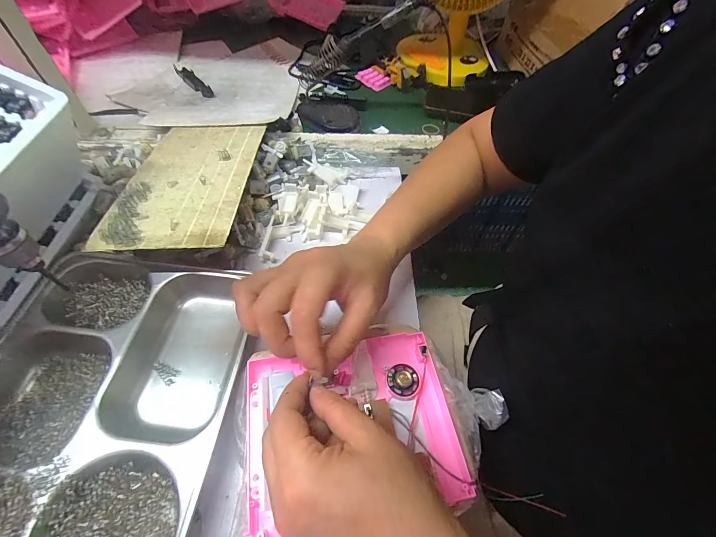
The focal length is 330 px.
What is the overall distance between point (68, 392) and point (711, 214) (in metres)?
0.653

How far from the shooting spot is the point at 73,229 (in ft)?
1.206

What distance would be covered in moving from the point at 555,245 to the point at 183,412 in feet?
1.520

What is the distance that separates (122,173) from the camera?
414 millimetres

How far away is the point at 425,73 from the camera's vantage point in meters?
0.635

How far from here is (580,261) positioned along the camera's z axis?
40.7 cm

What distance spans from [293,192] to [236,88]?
1.036ft

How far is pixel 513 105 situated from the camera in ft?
1.044

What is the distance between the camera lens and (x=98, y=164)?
430 mm

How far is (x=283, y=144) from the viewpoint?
462 millimetres

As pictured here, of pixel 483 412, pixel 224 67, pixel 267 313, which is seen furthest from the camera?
pixel 224 67

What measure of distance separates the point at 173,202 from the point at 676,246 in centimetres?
55.0

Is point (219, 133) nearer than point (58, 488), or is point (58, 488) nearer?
point (58, 488)

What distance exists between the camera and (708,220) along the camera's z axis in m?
0.340

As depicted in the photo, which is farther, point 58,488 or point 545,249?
point 545,249

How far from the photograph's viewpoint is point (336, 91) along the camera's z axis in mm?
613

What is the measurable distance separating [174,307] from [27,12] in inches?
24.34

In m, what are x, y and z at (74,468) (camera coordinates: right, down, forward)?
(-0.215, 0.151, 0.248)

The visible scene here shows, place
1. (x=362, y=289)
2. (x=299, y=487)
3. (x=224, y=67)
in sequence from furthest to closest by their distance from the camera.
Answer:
1. (x=224, y=67)
2. (x=362, y=289)
3. (x=299, y=487)

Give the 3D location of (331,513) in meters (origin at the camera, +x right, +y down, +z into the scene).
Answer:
(-0.013, 0.118, 0.158)

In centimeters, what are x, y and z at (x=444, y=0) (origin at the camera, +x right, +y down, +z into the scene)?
(14.8, -45.8, 56.0)

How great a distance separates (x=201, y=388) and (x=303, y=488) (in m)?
0.196
